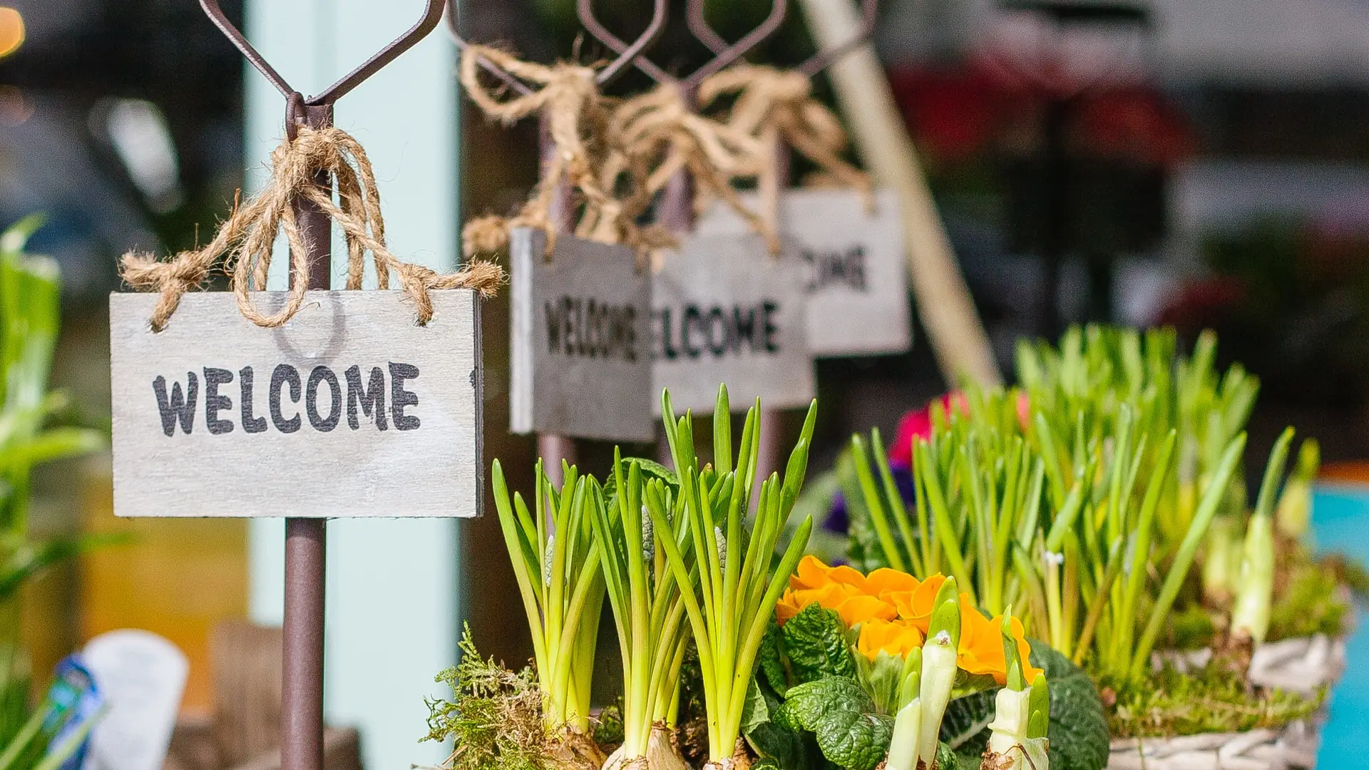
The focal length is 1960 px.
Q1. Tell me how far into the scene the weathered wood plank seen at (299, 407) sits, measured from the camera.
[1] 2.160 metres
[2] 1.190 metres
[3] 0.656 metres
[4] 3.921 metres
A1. [3]

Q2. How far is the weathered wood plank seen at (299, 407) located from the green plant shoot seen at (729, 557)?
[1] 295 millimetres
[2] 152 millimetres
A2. [2]

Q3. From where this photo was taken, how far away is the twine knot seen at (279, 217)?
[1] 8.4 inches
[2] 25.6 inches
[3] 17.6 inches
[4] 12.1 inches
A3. [2]

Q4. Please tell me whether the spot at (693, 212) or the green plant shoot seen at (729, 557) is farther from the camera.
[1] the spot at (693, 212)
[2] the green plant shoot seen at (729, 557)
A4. [1]

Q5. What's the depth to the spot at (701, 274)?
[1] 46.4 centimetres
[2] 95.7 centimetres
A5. [2]

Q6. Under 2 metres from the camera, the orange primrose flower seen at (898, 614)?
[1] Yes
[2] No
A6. [1]

